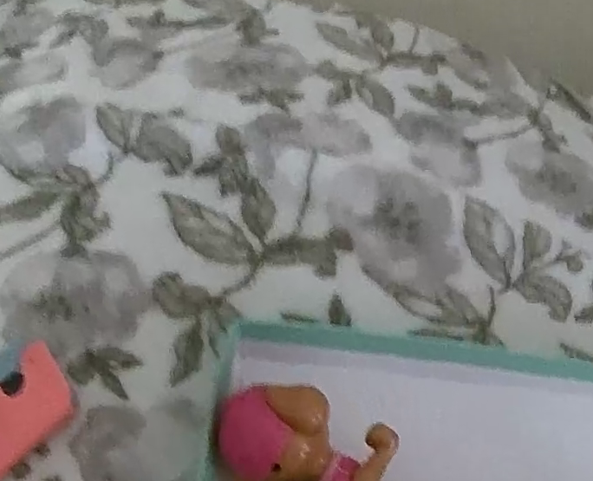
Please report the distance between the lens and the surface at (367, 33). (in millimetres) 375
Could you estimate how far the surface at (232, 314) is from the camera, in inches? 9.2
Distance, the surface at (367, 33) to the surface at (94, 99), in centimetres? 19.2
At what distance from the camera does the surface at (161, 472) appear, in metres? 0.193
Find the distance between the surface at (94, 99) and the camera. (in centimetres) 31.0
